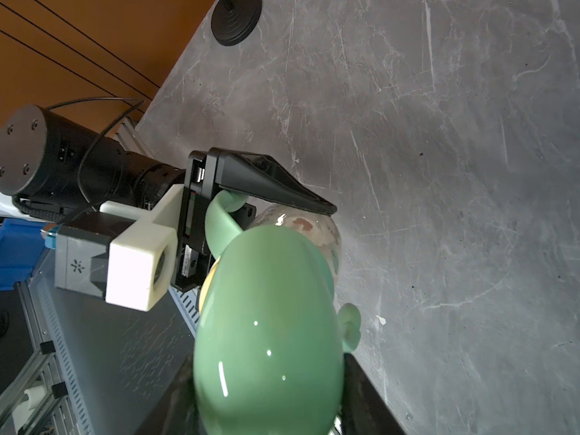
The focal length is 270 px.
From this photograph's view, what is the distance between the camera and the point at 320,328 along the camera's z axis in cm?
8.0

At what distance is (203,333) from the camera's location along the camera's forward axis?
79 mm

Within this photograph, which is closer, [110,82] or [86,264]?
[86,264]

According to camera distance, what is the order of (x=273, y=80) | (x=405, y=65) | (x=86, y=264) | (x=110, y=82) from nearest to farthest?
(x=86, y=264), (x=405, y=65), (x=273, y=80), (x=110, y=82)

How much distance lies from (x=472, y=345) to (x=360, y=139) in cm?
27.6

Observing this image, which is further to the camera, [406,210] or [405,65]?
[405,65]

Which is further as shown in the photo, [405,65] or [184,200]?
[405,65]

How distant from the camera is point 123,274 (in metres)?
0.119

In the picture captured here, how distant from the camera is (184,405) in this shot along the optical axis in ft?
0.225

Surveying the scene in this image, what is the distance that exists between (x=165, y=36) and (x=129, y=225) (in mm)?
634

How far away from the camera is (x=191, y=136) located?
1.807 ft

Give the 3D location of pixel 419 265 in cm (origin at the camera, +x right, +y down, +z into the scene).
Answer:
(16.3, 5.6, 35.6)

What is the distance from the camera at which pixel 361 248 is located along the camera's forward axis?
386mm

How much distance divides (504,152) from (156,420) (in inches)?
16.23

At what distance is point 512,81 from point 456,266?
0.717 ft

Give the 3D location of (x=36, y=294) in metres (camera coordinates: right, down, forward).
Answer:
(-0.698, 0.199, 0.700)

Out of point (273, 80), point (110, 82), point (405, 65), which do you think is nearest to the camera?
point (405, 65)

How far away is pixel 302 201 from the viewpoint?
0.584 ft

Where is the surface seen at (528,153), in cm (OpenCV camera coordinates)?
(27.1, -6.8, 33.0)

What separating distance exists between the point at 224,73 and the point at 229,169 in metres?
0.449

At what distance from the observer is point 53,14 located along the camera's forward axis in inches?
17.71

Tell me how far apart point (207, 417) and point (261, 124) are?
0.462m

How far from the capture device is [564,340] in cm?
29.7
